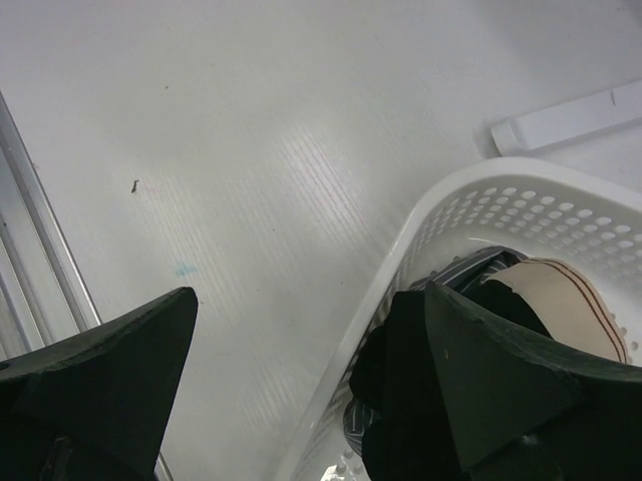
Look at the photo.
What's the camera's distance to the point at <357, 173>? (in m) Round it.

Around 0.32 m.

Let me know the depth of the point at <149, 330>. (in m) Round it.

Around 0.11 m.

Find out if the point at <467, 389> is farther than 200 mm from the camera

No.

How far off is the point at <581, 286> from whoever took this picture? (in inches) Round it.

Around 8 in.

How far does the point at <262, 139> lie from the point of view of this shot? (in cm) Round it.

Around 33 cm.

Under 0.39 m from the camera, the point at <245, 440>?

Yes.

